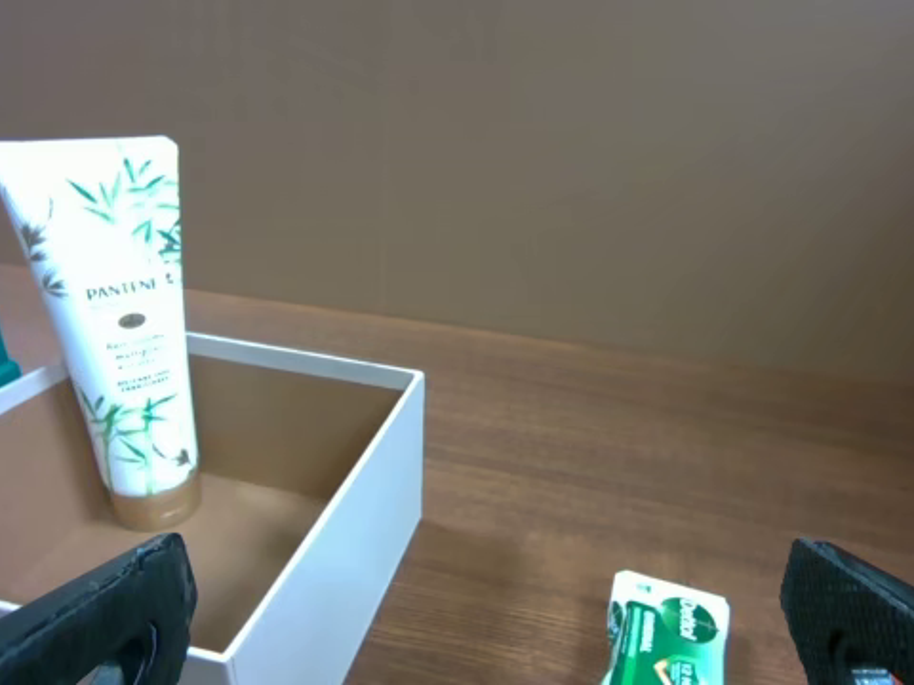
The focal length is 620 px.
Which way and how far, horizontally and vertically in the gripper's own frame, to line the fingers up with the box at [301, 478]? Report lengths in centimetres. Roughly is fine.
13cm to the left and 16cm down
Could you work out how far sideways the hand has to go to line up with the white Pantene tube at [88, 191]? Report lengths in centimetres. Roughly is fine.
19cm to the left
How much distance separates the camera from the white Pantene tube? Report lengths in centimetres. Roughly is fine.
28cm
